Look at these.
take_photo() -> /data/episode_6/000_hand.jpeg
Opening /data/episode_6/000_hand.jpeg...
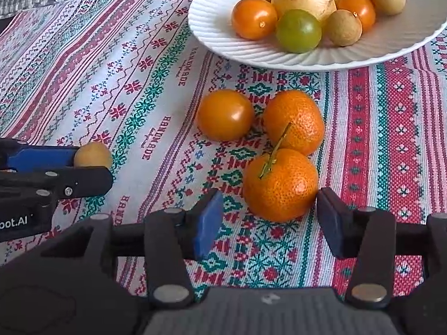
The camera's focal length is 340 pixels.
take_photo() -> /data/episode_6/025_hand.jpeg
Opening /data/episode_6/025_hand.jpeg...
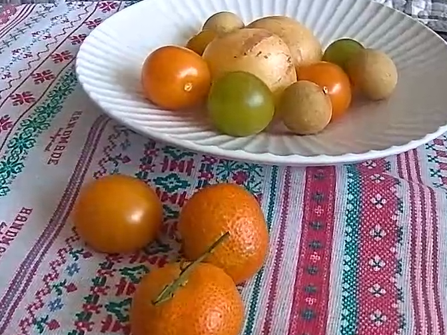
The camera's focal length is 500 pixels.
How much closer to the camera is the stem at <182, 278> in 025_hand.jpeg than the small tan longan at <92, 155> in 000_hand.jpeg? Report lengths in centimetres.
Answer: 3.3 cm.
